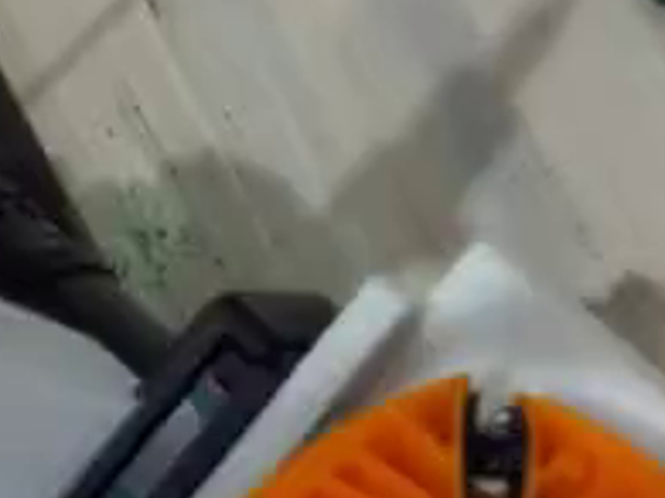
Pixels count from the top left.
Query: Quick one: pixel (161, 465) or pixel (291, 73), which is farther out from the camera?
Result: pixel (291, 73)
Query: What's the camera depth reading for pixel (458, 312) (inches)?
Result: 8.2
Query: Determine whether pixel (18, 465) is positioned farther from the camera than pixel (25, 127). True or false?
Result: false
